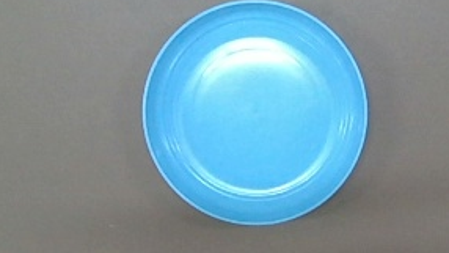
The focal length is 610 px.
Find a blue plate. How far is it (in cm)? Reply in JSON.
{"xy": [255, 90], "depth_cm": 55.1}
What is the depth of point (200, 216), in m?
0.576
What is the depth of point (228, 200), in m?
0.563
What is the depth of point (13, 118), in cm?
56.1
